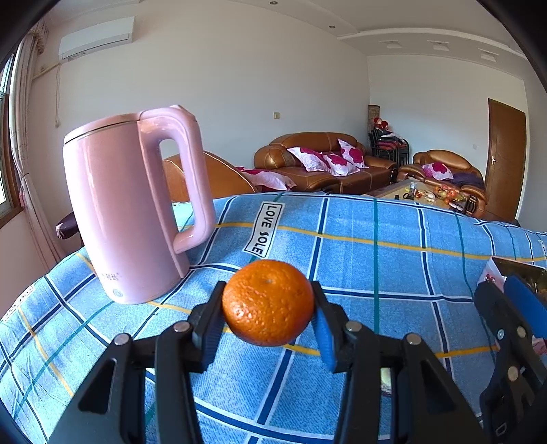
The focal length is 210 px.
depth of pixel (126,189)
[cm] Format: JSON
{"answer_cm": 17.4}
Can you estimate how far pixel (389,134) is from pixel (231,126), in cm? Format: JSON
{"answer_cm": 280.6}
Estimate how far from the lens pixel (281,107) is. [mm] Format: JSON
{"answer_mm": 2381}
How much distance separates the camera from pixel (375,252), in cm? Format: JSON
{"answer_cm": 24.9}
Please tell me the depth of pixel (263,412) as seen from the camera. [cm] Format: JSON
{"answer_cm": 11.0}
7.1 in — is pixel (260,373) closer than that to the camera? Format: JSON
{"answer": true}
